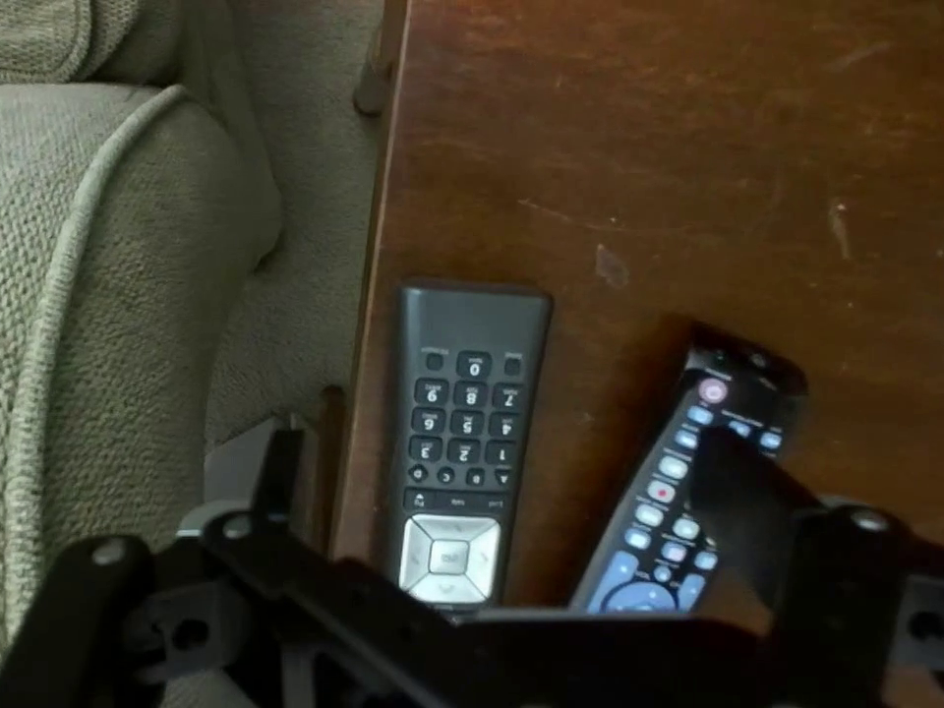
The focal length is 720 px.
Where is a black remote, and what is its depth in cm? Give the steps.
Position in the image: (474, 325)
Edge pixels: (394, 442), (524, 451)
Size in the image = √((524 − 394)² + (451 − 442)²) = 130 px
Physical size ≈ 4.4 cm
Distance from the camera = focal length × physical size / size in the image = 720 × 4.4 / 130 = 24.4 cm
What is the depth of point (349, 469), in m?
0.270
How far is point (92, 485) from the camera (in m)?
0.198
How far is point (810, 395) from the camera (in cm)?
27.3
